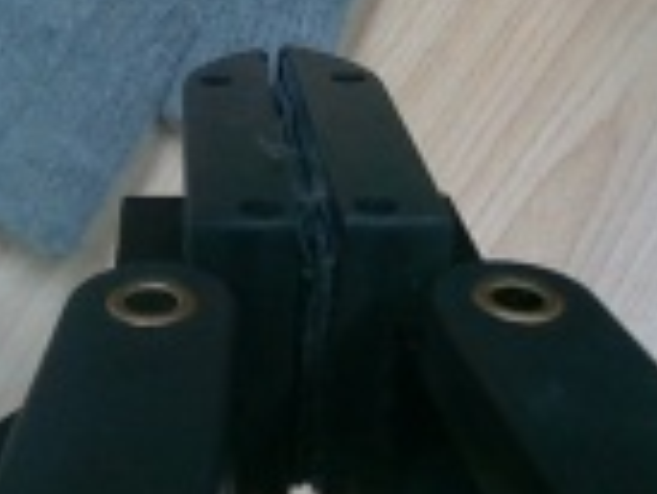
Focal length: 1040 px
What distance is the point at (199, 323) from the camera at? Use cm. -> Maybe 7.6 cm.
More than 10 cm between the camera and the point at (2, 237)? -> Yes
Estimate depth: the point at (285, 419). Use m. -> Close to 0.090 m.
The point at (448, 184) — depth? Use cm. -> 21.2 cm.
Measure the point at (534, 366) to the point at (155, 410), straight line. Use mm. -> I'd say 25 mm.
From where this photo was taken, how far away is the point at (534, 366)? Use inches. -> That's 2.8 in.
